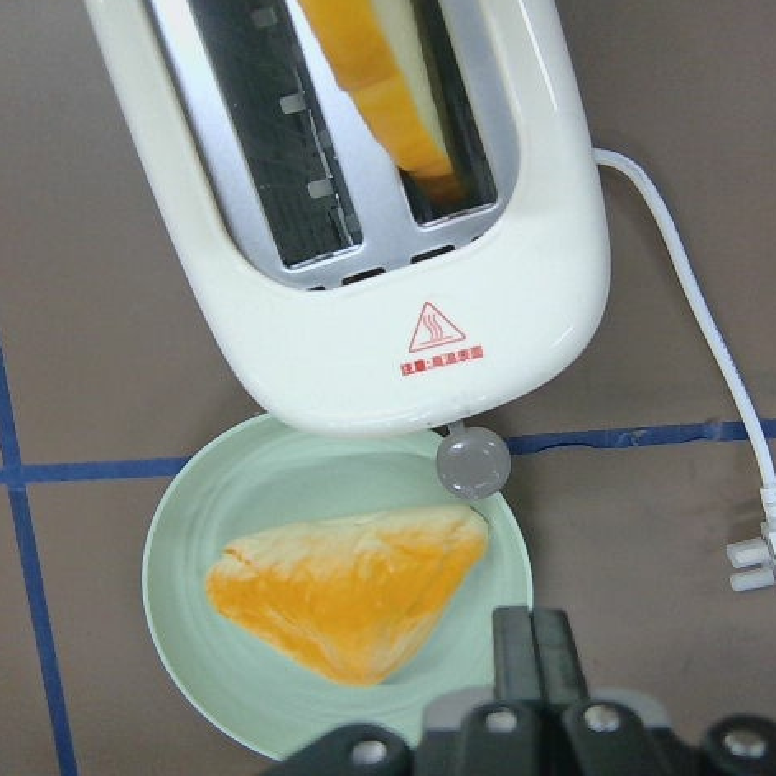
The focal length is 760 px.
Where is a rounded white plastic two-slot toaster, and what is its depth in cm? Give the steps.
Position in the image: (388, 315)
Opposite edges: (158, 209), (603, 209)
Span in pixels = 603 - 158 = 445 px
Physical span: about 13.1 cm
Distance from the camera = focal length * physical span / span in pixels = 760 * 13.1 / 445 = 22.4 cm
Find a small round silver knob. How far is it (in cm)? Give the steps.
Position in the image: (473, 463)
Opposite edges: (439, 445), (506, 479)
Span in pixels = sqrt((506 - 439)^2 + (479 - 445)^2) = 75 px
Physical span: about 2.5 cm
Distance from the camera = focal length * physical span / span in pixels = 760 * 2.5 / 75 = 25.3 cm
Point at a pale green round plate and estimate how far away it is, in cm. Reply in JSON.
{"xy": [239, 481], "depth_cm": 39.5}
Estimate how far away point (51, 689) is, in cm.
42.6
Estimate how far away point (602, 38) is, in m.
0.359
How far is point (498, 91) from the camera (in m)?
0.216
